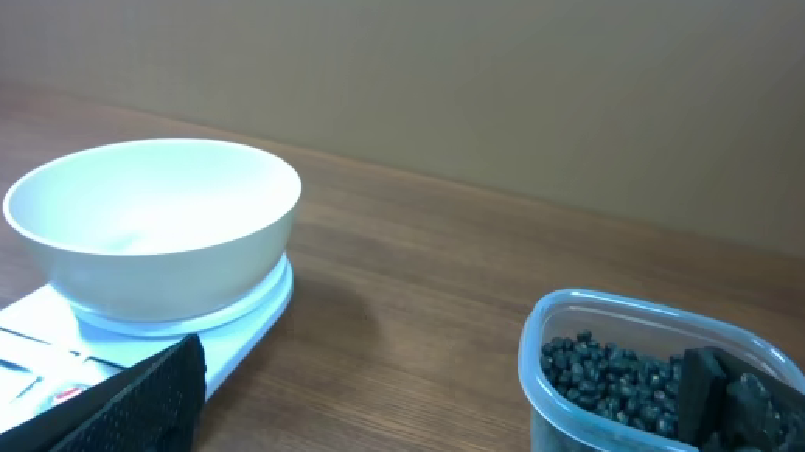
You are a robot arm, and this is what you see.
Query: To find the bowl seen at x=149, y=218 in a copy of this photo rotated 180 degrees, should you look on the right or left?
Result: right
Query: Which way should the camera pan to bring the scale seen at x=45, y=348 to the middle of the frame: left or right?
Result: left
